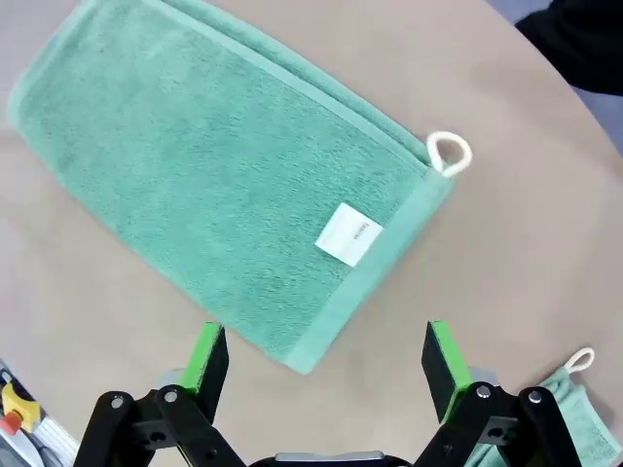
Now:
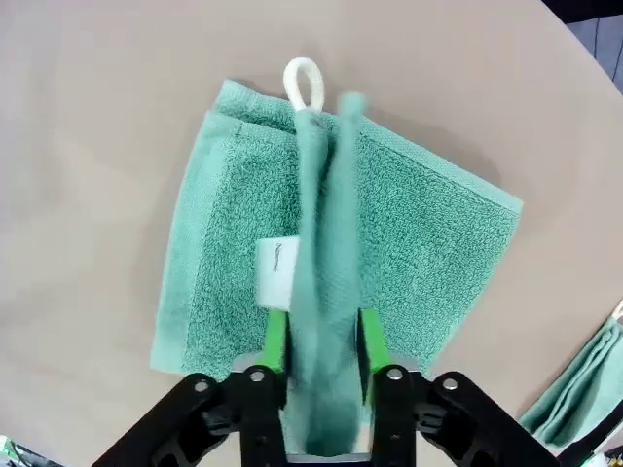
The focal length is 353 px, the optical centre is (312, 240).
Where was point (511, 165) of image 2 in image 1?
[409, 107]
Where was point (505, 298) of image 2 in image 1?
[398, 261]
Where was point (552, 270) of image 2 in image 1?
[465, 252]
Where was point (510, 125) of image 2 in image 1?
[411, 70]
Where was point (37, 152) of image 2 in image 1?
[81, 28]
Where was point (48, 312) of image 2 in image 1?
[30, 143]
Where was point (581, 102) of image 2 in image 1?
[505, 74]
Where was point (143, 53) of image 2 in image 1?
out of view
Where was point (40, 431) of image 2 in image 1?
out of view
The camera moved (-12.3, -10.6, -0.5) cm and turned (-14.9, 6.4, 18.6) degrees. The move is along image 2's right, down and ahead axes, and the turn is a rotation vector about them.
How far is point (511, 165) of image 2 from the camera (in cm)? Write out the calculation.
Same point in image 1: (409, 107)
Lens distortion: too large to triangulate
Estimated depth ≈ 19.4 cm
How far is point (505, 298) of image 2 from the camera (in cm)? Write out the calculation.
Same point in image 1: (398, 261)
Lens distortion: too large to triangulate
Estimated depth ≈ 24.0 cm
